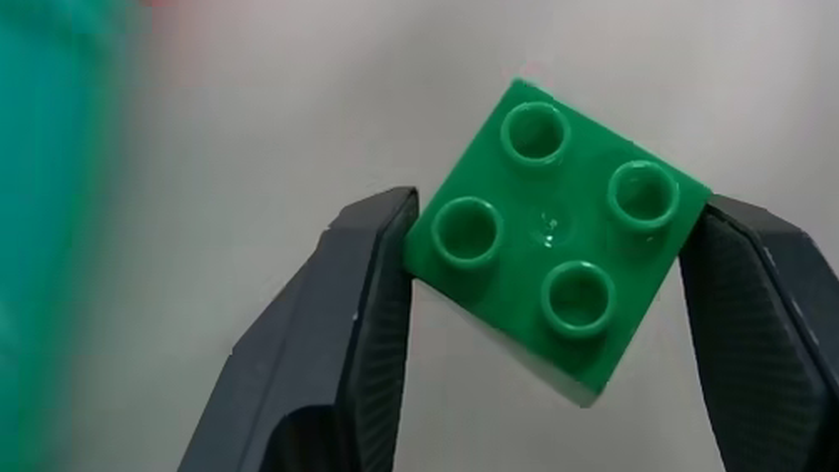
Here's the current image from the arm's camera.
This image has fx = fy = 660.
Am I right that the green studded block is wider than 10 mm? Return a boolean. True
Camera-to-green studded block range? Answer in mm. ~87 mm.
